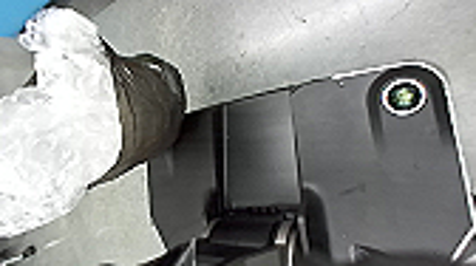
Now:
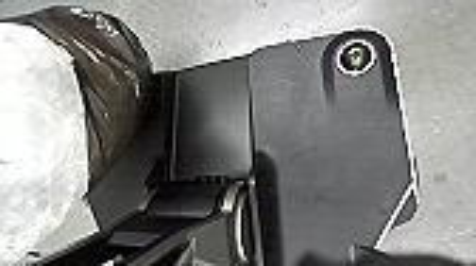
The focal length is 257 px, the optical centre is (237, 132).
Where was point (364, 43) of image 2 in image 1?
[412, 83]
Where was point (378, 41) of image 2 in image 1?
[428, 77]
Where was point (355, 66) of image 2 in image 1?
[404, 106]
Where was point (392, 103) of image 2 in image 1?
[447, 143]
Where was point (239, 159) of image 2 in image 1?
[289, 191]
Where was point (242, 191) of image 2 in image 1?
[293, 230]
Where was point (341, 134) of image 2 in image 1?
[391, 174]
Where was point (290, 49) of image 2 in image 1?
[333, 86]
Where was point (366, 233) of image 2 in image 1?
out of view
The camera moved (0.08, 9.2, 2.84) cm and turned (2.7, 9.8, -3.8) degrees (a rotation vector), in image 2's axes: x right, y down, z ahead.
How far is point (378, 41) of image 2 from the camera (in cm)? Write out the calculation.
In image 1: (428, 77)
Lens distortion: small
Without the rotation = (428, 77) rotated by (-2.7, -9.8, 3.8) degrees = (368, 104)
Shift in y = 104 - 41 = 63 px
Pixels from centre = 104 - 132 = -28 px
Depth = (focal length * move down - pixels from centre * move ahead) / shift = (257 * 9.2 - (-28) * 2.84) / 63 = (2364.4 - (-79.52)) / 63 = 2443.92 / 63 = 38.8 cm
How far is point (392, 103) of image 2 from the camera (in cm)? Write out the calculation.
In image 1: (447, 143)
Lens distortion: small
Without the rotation = (447, 143) rotated by (-2.7, -9.8, 3.8) degrees = (381, 164)
Shift in y = 164 - 103 = 61 px
Pixels from centre = 164 - 132 = 32 px
Depth = (focal length * move down - pixels from centre * move ahead) / shift = (257 * 9.2 - 32 * 2.84) / 61 = (2364.4 - 90.88) / 61 = 2273.52 / 61 = 37.3 cm
